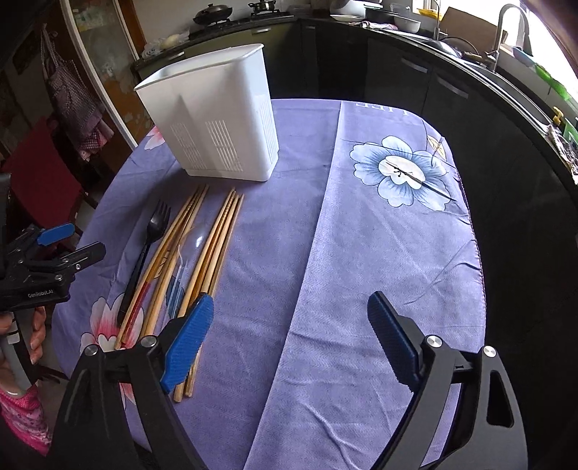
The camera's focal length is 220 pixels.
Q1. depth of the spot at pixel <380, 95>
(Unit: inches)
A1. 32.1 inches

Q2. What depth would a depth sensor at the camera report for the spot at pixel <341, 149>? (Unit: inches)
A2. 11.5 inches

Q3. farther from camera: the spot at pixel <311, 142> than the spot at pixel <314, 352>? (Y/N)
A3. Y

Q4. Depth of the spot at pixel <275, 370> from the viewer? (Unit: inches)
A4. 6.8 inches

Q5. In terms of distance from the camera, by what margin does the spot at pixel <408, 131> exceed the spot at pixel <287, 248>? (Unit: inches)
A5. 3.1 inches

